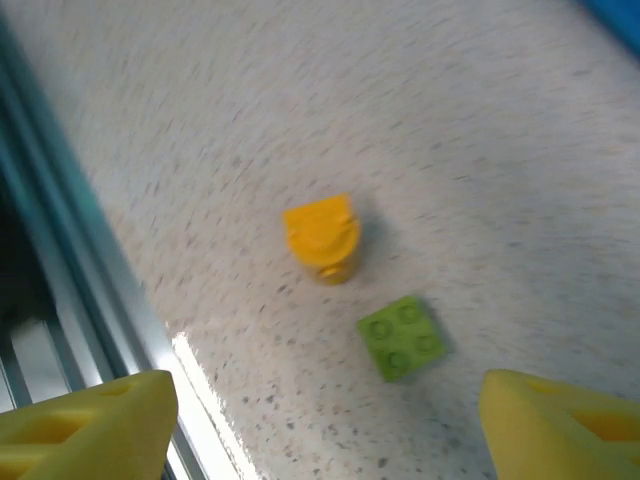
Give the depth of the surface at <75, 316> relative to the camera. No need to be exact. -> It's roughly 9 inches from the lens.
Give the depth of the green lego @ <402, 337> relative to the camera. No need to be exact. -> It's roughly 7 inches from the lens.
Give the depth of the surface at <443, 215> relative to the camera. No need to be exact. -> It's roughly 9 inches from the lens.
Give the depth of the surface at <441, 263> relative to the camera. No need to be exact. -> It's roughly 8 inches from the lens.
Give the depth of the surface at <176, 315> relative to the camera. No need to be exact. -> It's roughly 9 inches from the lens.
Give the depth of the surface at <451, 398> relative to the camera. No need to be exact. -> It's roughly 8 inches from the lens.
